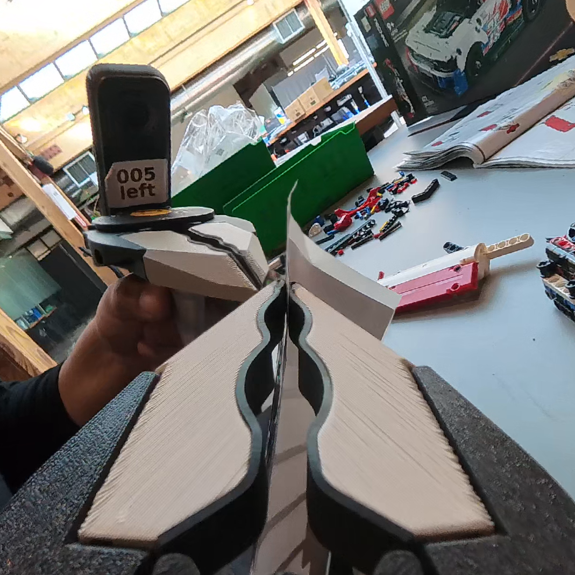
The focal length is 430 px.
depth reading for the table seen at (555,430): 18.9cm
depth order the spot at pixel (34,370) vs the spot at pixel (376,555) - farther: the spot at pixel (34,370)
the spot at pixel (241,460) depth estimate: 7.2cm
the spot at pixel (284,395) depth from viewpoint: 14.2cm
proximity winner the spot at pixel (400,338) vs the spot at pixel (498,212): the spot at pixel (400,338)
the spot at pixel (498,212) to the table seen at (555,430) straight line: 26.8cm
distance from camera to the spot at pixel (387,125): 118.2cm
